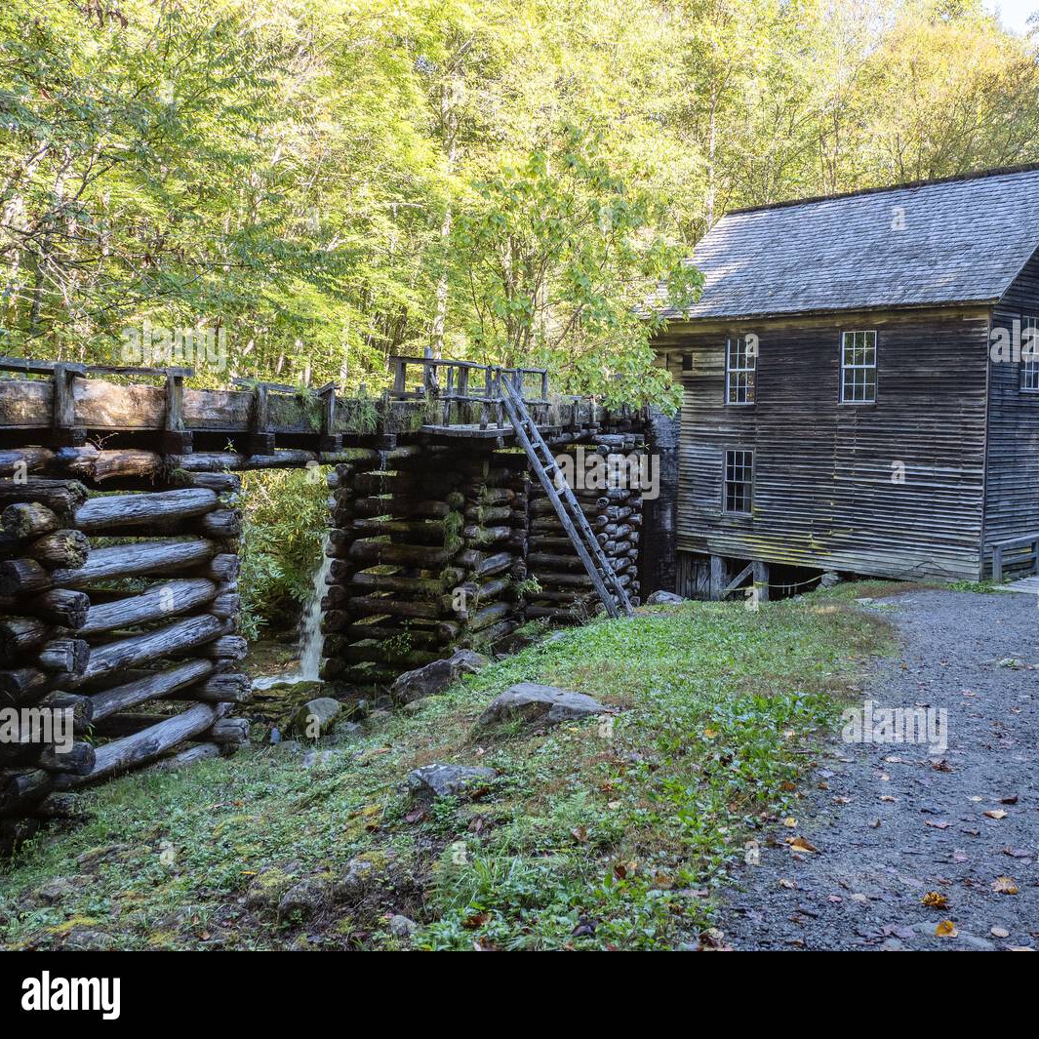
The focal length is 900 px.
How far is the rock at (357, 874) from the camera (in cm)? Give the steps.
Endpoints: (373, 852), (343, 902)
True span ≈ 35.1 cm
Span in pixels = √((373 − 343)² + (902 − 852)²) = 58 px
Distance = focal length × true span / span in pixels = 900 × 35.1 / 58 = 544.7 cm
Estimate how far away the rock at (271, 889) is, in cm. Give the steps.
Endpoints: (250, 882), (295, 882)
True span ≈ 28.4 cm
Span in pixels = 295 − 250 = 45 px
Distance = focal length × true span / span in pixels = 900 × 28.4 / 45 = 568.0 cm
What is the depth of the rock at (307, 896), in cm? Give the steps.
Endpoints: (281, 920), (327, 880)
True span ≈ 36.1 cm
Span in pixels = √((327 − 281)² + (920 − 880)²) = 61 px
Distance = focal length × true span / span in pixels = 900 × 36.1 / 61 = 532.6 cm
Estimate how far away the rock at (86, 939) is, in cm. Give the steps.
Endpoints: (62, 942), (117, 943)
True span ≈ 32.0 cm
Span in pixels = √((117 − 62)² + (943 − 942)²) = 55 px
Distance = focal length × true span / span in pixels = 900 × 32.0 / 55 = 523.6 cm
